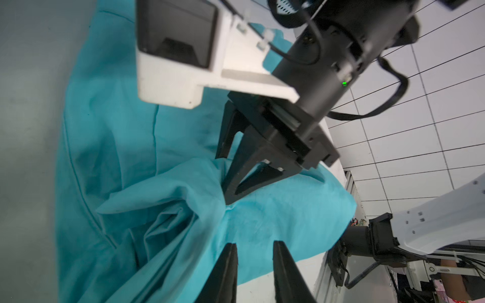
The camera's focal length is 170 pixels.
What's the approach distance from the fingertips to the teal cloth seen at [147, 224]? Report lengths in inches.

Close to 1.5 inches.

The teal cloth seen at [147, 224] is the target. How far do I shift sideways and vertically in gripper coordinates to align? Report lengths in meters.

Shift 0.084 meters left and 0.028 meters down.

